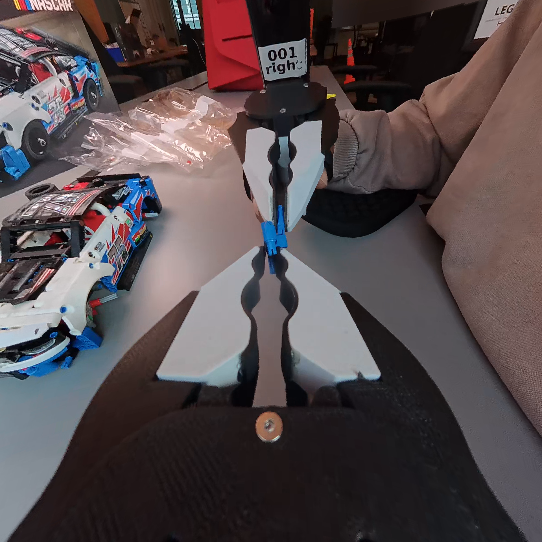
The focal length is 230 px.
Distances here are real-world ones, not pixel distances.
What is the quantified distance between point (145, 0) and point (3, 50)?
6.033 m

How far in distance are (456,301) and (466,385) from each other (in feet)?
0.253

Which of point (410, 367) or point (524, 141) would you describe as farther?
point (524, 141)

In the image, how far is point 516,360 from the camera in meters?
0.156

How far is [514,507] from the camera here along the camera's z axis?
12.4 cm

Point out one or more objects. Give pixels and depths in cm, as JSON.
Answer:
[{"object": "grey table", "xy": [205, 211], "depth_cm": 34.9}, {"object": "model car", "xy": [73, 264], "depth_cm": 20.8}]

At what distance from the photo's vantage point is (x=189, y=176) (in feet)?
1.434

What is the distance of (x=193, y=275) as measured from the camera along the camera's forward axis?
0.842 ft

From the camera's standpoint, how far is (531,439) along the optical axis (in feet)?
0.472

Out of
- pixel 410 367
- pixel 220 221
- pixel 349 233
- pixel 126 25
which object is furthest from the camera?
pixel 126 25

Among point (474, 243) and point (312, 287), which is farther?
point (474, 243)

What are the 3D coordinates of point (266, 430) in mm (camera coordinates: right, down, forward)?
(-1, 37, 53)

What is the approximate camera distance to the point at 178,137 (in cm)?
45.0

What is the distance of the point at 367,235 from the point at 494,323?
0.153 metres

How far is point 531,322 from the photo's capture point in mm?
154

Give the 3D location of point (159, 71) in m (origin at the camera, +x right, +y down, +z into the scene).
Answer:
(-0.564, -1.007, 1.149)

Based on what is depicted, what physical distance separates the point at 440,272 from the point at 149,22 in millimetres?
6134

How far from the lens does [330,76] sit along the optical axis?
1.016 meters
